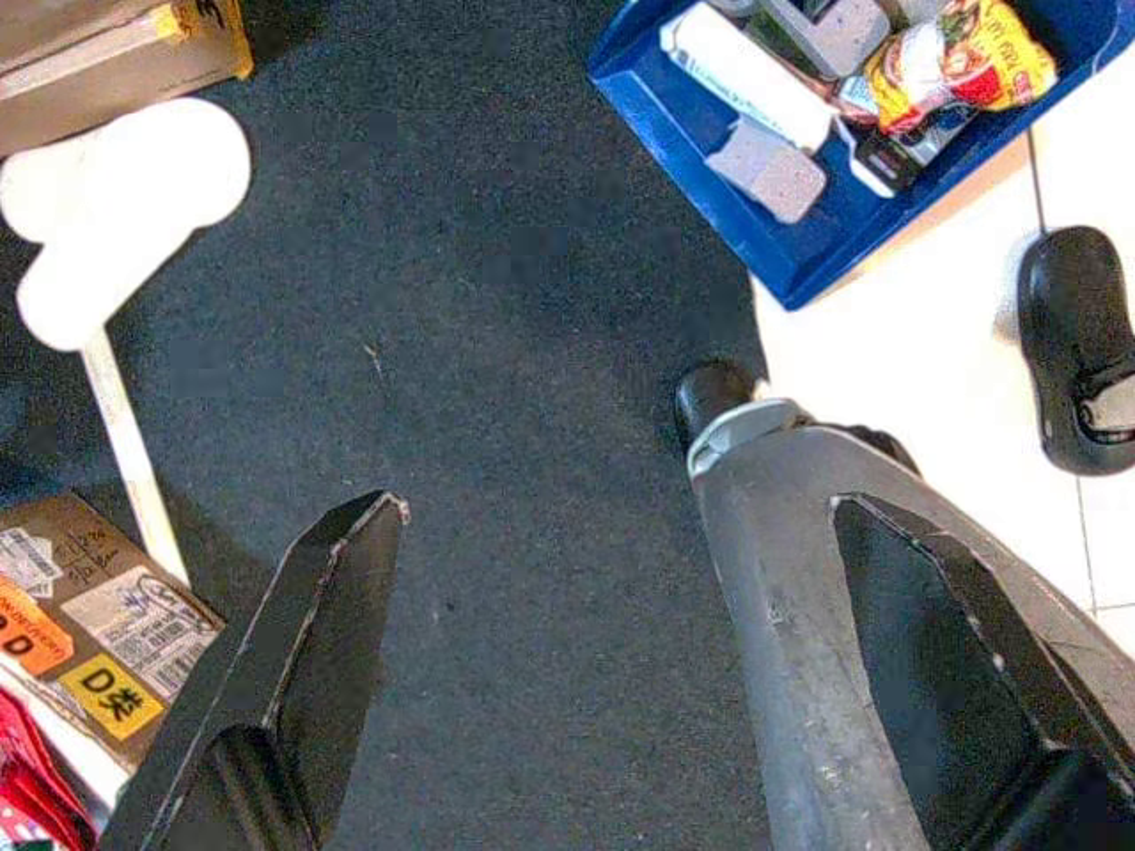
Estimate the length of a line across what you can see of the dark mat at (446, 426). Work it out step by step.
Physical size ≈ 51.6 cm
Endpoints: (146, 433), (667, 421)
Size in pixels = √((667 - 146)² + (433 - 421)²) = 521 px
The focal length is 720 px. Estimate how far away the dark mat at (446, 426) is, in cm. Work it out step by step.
Depth = focal length · physical size / size in pixels = 720 · 51.6 / 521 = 71.3 cm
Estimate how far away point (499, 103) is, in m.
0.609
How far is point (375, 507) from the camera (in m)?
0.098
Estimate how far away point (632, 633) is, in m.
0.676
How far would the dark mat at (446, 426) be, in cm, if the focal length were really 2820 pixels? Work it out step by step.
Depth = focal length · physical size / size in pixels = 2820 · 51.6 / 521 = 279.3 cm
